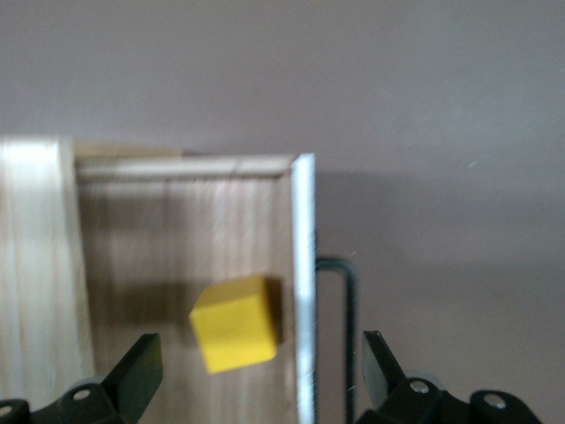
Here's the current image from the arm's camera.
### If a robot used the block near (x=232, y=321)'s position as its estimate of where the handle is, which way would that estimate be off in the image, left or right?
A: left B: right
A

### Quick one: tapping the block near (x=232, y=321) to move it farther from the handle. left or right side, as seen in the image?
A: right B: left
A

